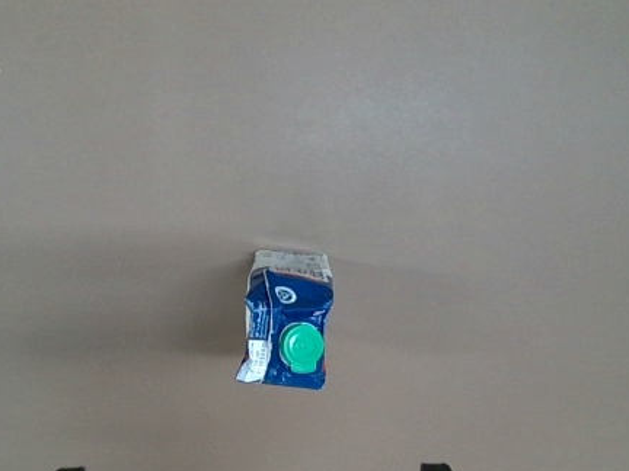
Point to the milk. -> (289,337)
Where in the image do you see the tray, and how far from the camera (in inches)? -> not in this picture
